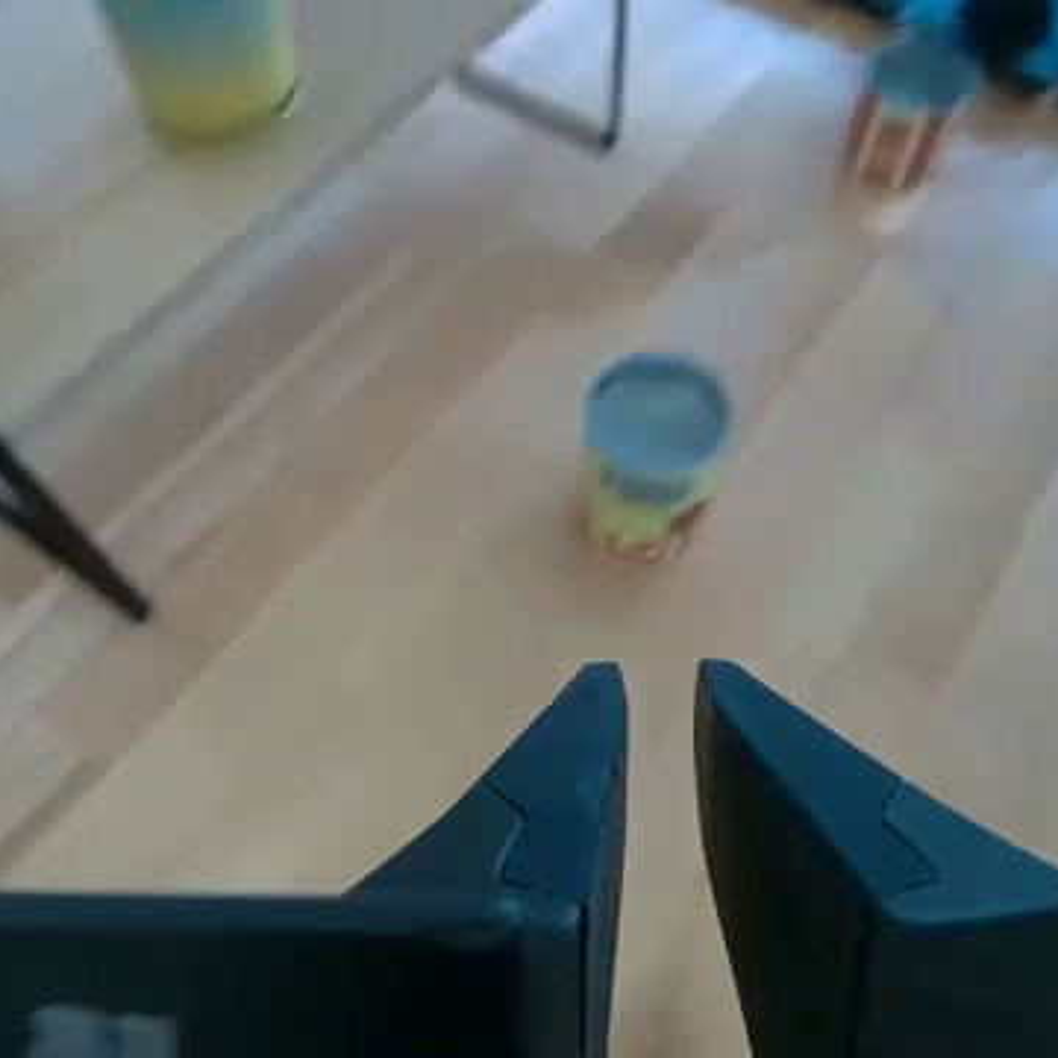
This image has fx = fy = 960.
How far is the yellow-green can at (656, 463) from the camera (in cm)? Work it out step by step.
Actual span ≈ 9.8 cm
Endpoints: (653, 563), (660, 355)
Span in pixels = √((660 − 653)² + (563 − 355)²) = 208 px
Depth = focal length × actual span ÷ span in pixels = 960 × 9.8 ÷ 208 = 45.2 cm
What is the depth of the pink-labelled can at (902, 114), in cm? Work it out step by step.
Actual span ≈ 5.6 cm
Endpoints: (863, 95), (947, 137)
Span in pixels = √((947 − 863)² + (137 − 95)²) = 94 px
Depth = focal length × actual span ÷ span in pixels = 960 × 5.6 ÷ 94 = 57.2 cm
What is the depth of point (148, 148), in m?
0.39
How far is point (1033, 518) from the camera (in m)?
0.48
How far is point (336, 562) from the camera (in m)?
0.46
